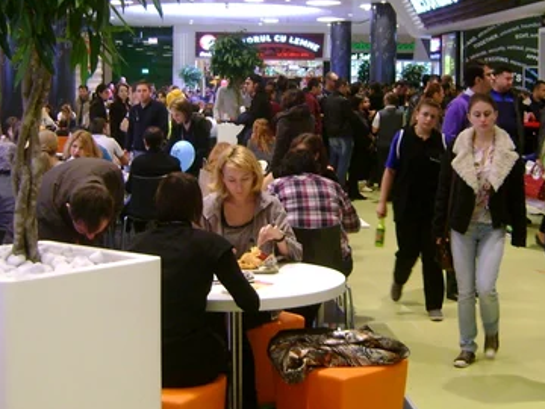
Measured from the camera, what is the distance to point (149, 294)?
108 inches

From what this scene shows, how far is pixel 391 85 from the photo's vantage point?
58.2 ft

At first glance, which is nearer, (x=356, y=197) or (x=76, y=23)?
(x=76, y=23)

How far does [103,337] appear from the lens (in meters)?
2.63

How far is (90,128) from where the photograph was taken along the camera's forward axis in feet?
32.9

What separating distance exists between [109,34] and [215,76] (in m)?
12.0

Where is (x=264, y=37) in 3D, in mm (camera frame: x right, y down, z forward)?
(-299, -5986, 35702)

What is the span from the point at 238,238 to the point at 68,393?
2085 millimetres

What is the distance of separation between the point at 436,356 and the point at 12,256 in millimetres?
3461

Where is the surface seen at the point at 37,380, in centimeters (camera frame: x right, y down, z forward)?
(-58, 43, 249)

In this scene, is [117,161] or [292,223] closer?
[292,223]

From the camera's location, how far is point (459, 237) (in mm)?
5359

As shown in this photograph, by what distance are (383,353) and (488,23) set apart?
12211mm

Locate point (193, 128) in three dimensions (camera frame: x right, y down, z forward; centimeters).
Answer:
(-79, -76, 999)

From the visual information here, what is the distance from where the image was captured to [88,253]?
9.27ft

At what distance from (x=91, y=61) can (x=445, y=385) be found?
308 cm

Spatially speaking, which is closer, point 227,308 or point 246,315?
point 227,308

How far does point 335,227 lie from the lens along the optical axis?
515 centimetres

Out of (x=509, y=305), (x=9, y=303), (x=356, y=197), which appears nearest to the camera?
(x=9, y=303)

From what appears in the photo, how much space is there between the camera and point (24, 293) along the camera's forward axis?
241cm

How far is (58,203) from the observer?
500cm

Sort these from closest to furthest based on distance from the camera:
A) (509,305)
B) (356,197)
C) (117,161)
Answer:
(509,305) → (117,161) → (356,197)

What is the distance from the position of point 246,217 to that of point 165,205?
39.5 inches
